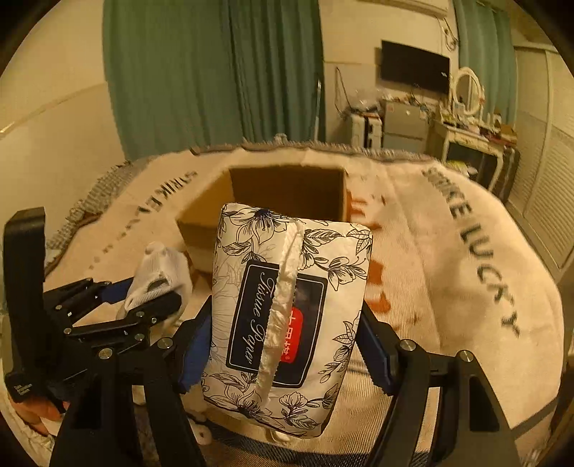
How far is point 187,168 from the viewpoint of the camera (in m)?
0.663

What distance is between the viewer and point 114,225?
1.328ft

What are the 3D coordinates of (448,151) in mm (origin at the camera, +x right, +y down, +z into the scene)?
(1504, -826, 1507)

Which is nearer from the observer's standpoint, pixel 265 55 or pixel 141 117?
pixel 141 117

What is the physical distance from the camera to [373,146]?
1.645 metres

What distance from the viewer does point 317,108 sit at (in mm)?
1926

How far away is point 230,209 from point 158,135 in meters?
1.434

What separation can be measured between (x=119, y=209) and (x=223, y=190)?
310mm

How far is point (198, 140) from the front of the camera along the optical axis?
4.987 feet

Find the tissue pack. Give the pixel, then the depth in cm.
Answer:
[287, 316], 9.3 cm

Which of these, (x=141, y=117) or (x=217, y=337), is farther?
(x=141, y=117)

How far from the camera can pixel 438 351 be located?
17.7cm

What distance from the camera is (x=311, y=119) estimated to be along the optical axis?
2.021 meters

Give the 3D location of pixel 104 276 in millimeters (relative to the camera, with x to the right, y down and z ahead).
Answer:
(-313, 62, 280)

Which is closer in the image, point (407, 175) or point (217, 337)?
point (217, 337)

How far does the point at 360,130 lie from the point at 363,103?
25.8 centimetres

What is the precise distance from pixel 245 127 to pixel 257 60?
2.577 feet

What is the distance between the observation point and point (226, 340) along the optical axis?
0.305 ft
